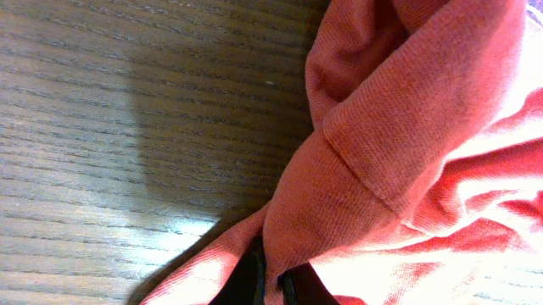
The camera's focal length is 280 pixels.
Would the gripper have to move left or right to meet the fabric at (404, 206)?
Right.
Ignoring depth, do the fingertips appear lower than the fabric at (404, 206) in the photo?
Yes.
